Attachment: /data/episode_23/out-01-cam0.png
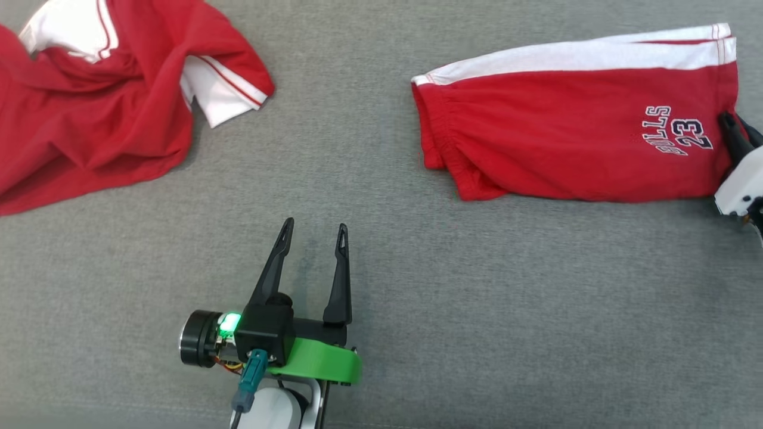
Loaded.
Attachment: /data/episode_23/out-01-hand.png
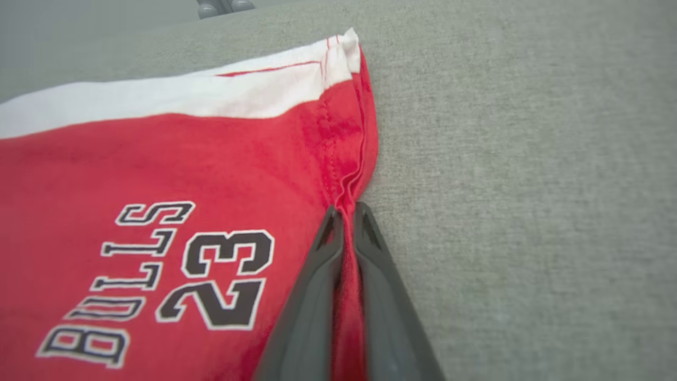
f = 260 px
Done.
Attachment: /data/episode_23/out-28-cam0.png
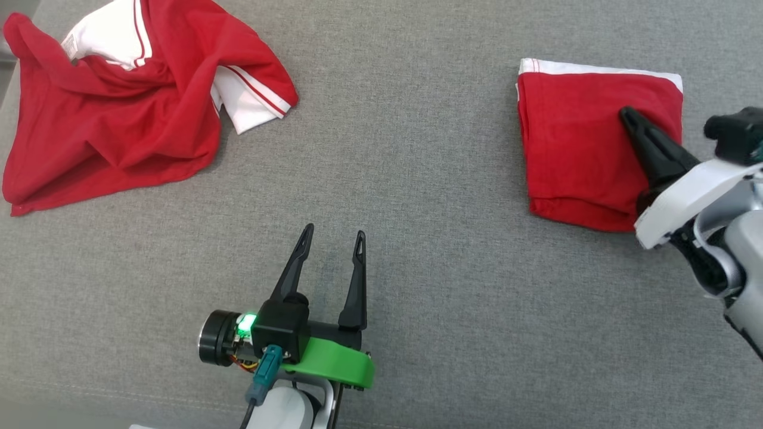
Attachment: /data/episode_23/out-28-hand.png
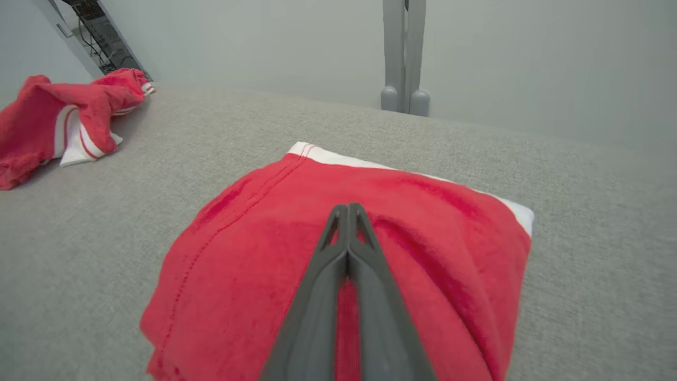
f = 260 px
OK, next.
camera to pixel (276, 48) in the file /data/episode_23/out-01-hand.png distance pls 0.155 metres.
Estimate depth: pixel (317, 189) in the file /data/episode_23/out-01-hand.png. 0.102 metres.
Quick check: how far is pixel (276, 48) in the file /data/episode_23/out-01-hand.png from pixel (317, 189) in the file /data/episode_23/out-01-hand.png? 0.104 metres.
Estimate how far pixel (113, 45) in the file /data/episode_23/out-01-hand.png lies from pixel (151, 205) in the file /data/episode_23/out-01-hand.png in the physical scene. 0.179 metres.
